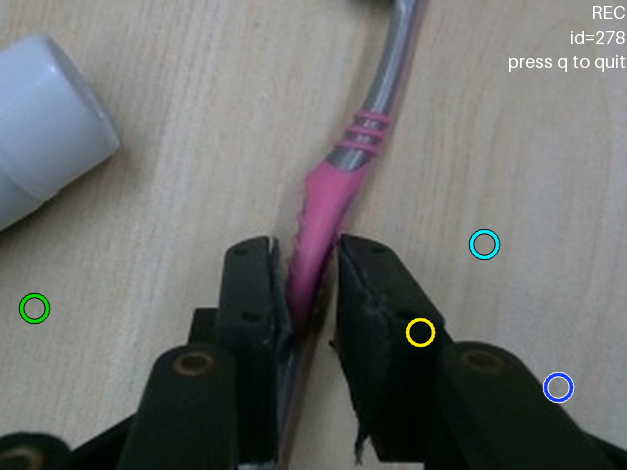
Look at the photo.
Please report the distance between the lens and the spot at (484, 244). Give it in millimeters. Roughly 116 millimeters.
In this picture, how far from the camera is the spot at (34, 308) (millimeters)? Roughly 111 millimeters.
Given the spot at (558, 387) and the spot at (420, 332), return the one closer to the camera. The spot at (420, 332).
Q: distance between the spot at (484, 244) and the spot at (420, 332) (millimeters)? Roughly 52 millimeters.
